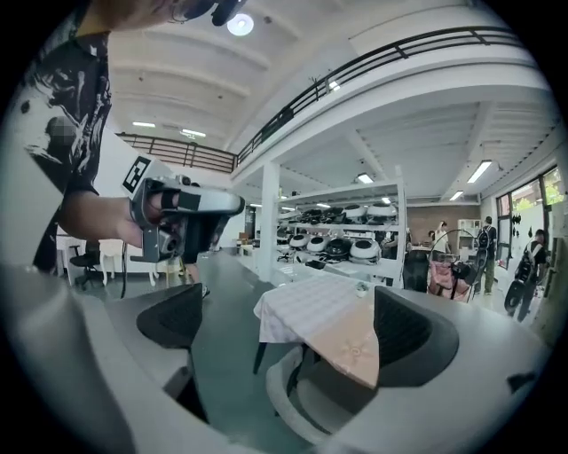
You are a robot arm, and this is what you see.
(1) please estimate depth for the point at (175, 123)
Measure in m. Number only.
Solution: 4.60
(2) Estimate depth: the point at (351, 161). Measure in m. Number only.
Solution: 2.71
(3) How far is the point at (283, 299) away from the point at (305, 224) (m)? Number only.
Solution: 1.27
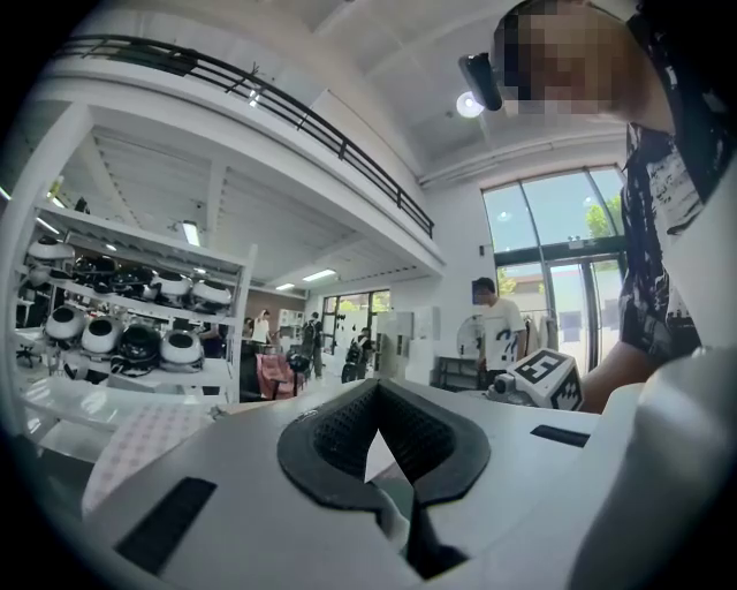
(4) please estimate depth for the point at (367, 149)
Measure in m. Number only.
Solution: 2.66
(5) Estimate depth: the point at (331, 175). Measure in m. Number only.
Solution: 1.59
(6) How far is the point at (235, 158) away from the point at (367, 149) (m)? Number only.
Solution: 2.51
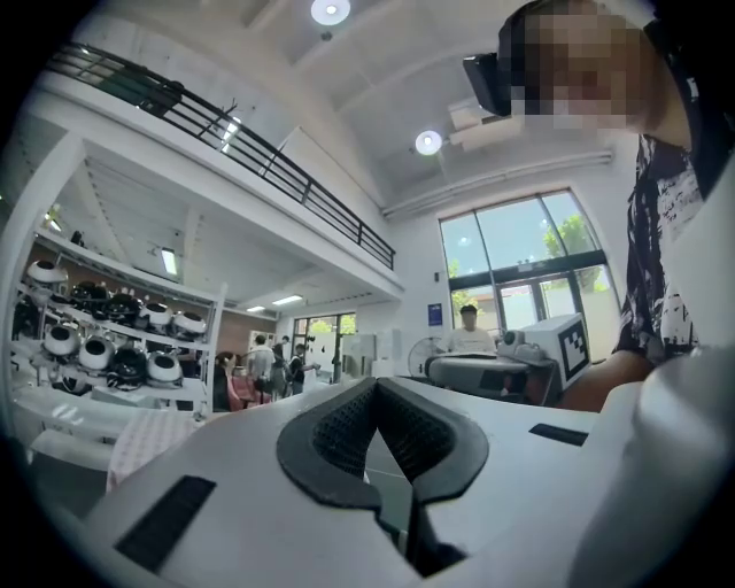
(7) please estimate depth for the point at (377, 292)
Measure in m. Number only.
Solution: 3.61
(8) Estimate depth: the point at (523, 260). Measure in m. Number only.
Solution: 3.05
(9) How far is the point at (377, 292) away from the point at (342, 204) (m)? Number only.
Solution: 1.85
